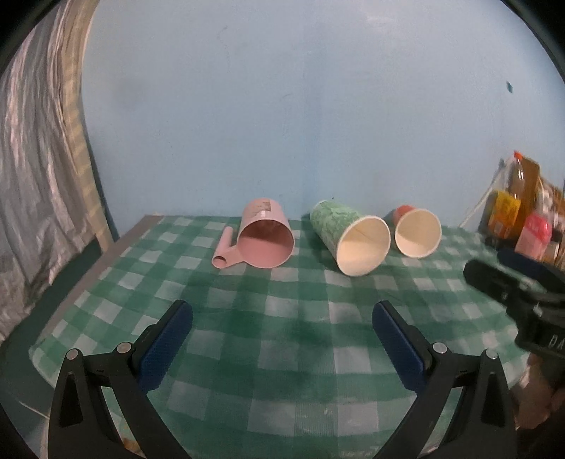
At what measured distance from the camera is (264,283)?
0.846ft

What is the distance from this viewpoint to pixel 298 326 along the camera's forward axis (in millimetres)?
203

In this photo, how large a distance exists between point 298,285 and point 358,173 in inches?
9.92

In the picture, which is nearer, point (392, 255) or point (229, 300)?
point (229, 300)

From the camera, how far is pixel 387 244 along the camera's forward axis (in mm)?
271

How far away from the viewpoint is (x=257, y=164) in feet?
1.23

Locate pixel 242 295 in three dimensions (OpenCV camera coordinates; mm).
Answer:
(-44, 65, 238)

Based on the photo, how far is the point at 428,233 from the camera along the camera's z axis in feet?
1.04

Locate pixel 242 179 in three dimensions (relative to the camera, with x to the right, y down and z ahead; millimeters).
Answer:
(-73, -109, 390)

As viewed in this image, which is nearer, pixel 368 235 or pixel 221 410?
pixel 221 410

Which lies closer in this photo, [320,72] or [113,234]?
[320,72]

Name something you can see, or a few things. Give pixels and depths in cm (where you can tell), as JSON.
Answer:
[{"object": "green-patterned paper cup", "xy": [347, 239]}, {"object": "red-patterned paper cup", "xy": [417, 231], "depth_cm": 34.6}, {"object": "pink handled cup", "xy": [265, 240], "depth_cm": 32.4}, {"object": "green-checked tablecloth", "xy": [282, 339], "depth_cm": 18.9}]

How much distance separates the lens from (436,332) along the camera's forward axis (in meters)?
0.19

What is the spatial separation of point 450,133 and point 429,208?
0.18 m

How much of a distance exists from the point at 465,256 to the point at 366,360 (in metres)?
0.34

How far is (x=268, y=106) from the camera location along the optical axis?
0.32 metres

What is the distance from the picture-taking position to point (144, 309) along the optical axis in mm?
202

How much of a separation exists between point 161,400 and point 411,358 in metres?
0.18
